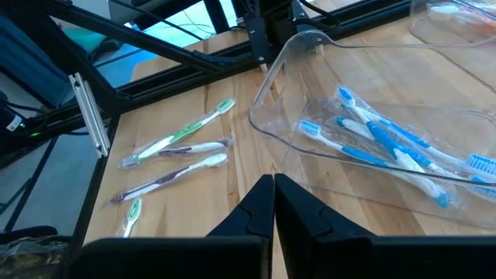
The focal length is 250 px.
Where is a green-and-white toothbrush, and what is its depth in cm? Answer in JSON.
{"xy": [135, 159], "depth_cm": 39.1}
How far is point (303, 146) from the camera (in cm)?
33.3
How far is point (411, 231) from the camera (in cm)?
23.7
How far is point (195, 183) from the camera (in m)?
0.34
